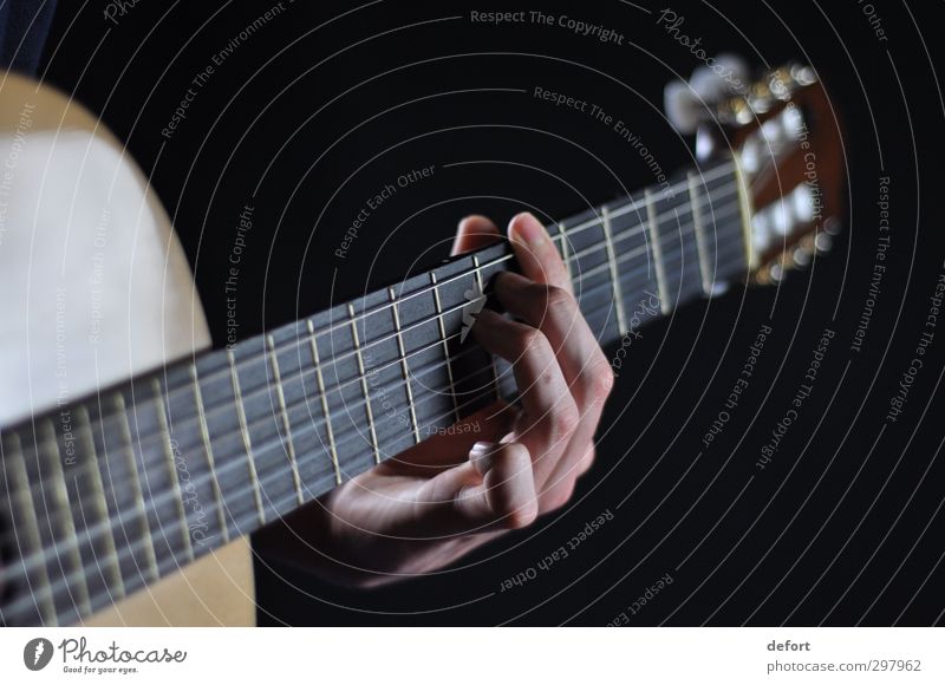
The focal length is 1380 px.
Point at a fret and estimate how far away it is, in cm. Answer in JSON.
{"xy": [98, 511], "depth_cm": 43.8}
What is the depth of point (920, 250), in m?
0.531
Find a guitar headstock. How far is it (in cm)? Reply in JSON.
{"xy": [780, 163], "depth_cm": 54.9}
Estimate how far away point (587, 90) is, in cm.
57.7
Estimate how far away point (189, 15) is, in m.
0.534
